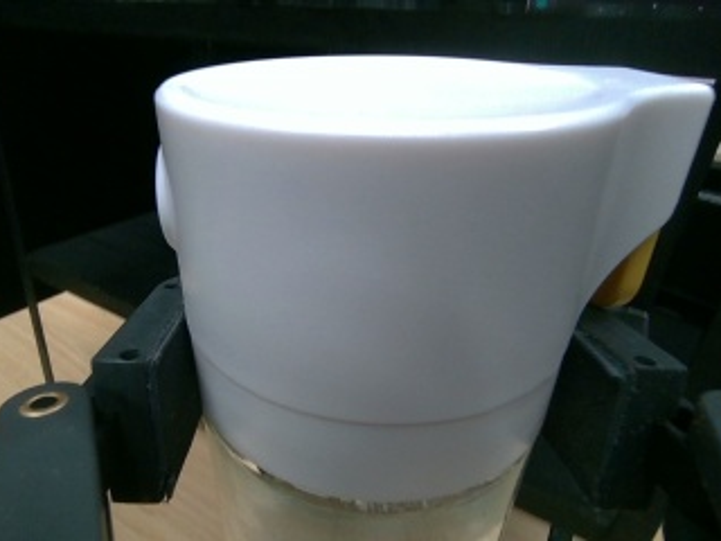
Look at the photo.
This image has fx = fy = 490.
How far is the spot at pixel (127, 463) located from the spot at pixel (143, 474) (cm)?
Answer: 0.3
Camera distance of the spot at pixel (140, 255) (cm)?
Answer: 31.0
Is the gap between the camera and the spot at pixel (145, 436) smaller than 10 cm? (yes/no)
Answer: yes
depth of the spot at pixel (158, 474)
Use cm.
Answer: 6.9
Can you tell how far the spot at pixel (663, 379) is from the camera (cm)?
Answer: 6.9
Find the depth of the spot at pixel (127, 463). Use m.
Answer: 0.068
